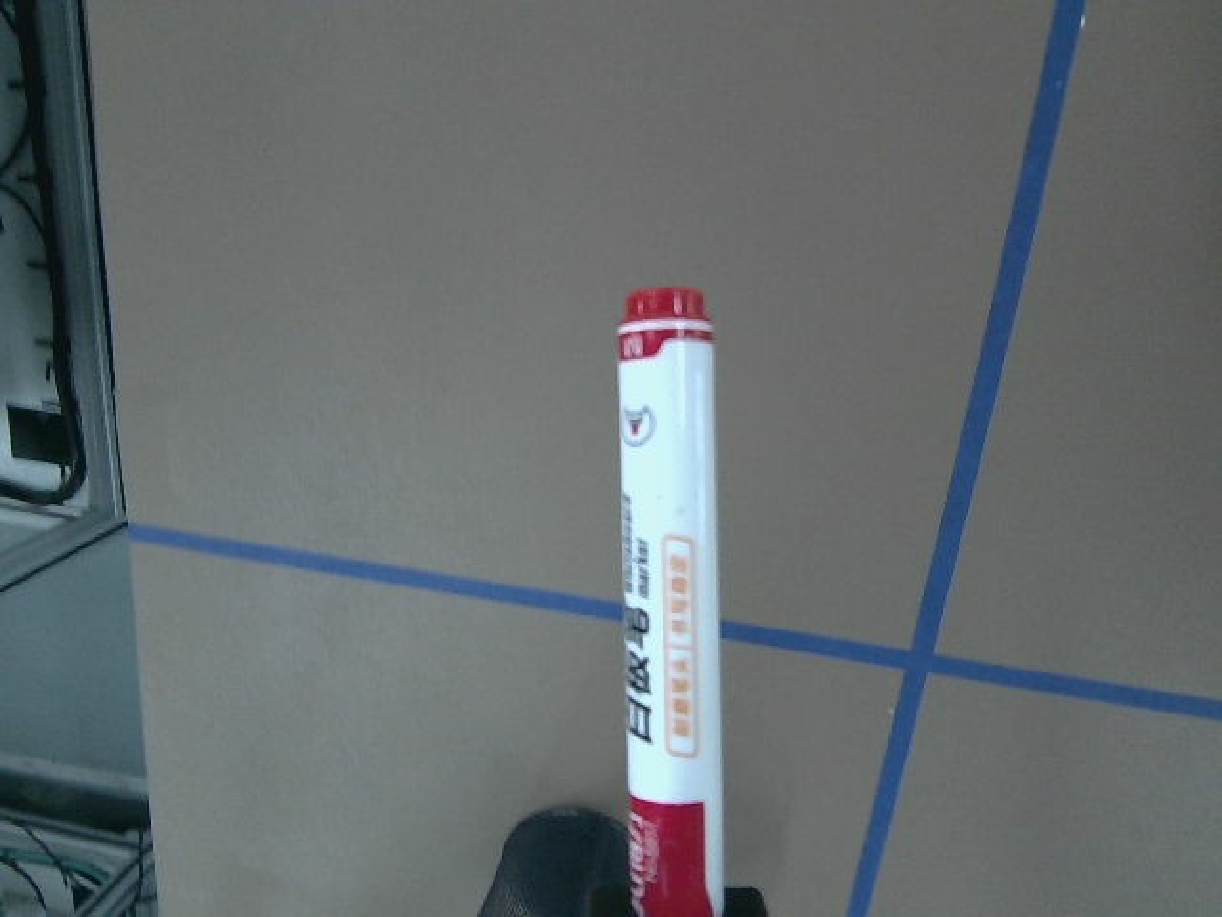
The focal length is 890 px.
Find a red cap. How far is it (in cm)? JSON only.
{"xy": [659, 300], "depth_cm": 12.0}
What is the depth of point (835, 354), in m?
0.369
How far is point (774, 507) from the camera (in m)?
0.406
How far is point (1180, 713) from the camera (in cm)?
41.9
